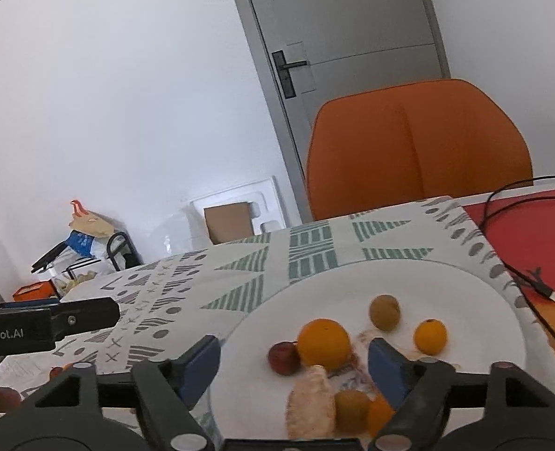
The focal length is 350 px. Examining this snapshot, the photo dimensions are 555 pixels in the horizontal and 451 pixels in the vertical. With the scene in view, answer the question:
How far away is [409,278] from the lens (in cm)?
26.2

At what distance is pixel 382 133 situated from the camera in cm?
68.1

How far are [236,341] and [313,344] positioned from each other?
59 millimetres

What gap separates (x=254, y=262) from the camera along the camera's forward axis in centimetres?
43.2

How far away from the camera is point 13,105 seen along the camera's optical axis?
1.649 m

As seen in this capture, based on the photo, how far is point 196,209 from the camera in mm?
1781

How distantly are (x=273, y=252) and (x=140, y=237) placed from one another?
1.667 meters

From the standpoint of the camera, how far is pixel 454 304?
224 mm

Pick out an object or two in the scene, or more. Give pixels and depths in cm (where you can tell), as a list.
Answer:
- dark red fruit [284,357]: 23.4 cm
- peeled segment [312,401]: 17.1 cm
- white plate [468,305]: 21.2 cm
- brown fruit [384,313]: 24.4 cm
- black cable [543,289]

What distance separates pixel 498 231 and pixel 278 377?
0.978 ft

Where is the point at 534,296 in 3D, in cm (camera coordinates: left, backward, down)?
(-21.7, -23.1, 5.5)

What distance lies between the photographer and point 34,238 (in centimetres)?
200.3

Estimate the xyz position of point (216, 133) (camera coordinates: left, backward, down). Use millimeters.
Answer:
(297, -1651, -453)

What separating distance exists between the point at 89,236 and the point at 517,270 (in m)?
1.956

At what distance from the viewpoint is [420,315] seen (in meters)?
0.241

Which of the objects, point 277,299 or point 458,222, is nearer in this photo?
point 277,299

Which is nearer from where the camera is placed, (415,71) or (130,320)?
(130,320)

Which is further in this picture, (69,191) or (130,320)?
(69,191)
